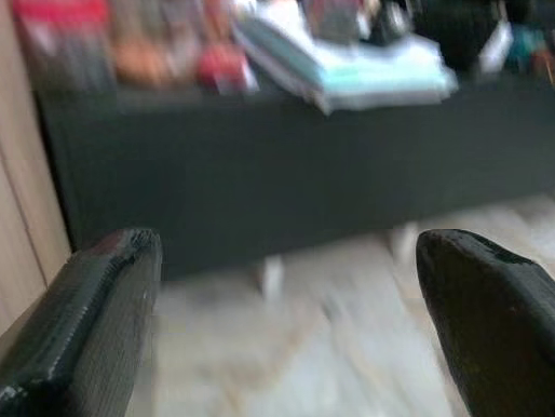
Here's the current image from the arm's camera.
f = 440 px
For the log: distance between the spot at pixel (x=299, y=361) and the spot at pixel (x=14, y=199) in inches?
25.6 inches.
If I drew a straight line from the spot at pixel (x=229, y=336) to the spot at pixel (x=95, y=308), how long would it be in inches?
33.8 inches.
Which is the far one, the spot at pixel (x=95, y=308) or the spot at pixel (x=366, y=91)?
The spot at pixel (x=366, y=91).
